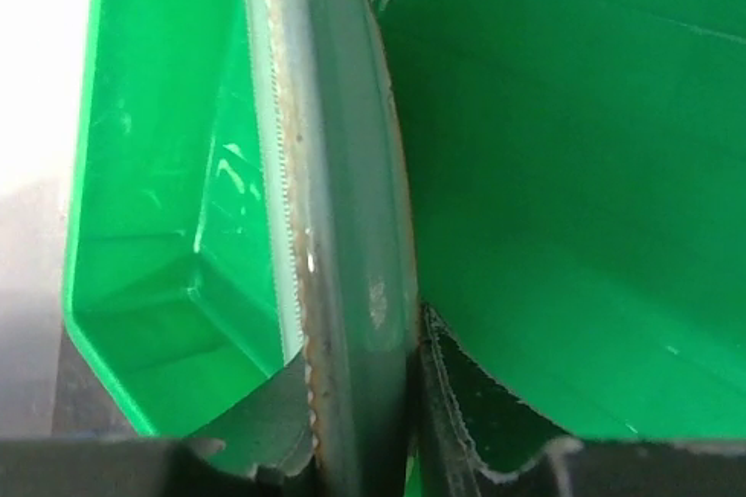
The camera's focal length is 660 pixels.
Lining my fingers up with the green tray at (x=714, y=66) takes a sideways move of 0.080 meters to the right.
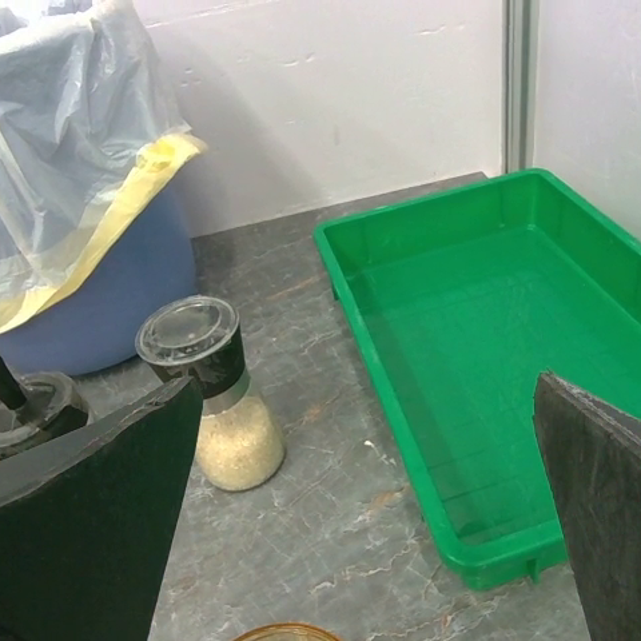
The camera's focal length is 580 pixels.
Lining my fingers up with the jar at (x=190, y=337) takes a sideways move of 0.104 meters to the left.
